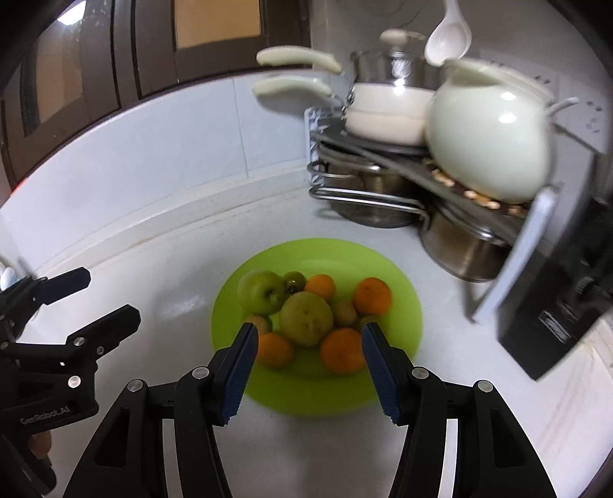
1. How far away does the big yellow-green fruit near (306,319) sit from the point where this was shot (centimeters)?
19
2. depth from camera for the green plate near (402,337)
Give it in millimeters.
207
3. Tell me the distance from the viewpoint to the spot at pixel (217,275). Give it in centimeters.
31
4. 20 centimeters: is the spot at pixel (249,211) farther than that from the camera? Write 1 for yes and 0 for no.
1
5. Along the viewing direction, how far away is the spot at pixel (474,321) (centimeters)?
23
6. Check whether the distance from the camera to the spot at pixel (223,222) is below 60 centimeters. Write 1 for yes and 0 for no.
1
